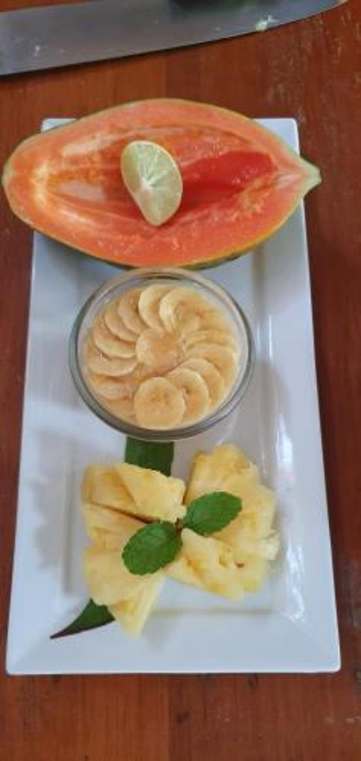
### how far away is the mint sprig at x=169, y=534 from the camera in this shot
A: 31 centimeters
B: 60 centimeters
B

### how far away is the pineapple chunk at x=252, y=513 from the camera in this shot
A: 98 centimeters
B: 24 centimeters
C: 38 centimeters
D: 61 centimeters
D

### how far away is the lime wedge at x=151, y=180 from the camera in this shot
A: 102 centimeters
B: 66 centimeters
B

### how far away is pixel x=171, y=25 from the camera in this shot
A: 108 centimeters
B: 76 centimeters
B

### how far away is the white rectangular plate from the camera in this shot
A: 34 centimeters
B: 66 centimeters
B

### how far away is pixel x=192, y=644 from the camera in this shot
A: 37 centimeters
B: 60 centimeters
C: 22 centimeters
B

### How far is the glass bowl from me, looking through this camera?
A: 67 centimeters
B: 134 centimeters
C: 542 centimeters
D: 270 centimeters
A

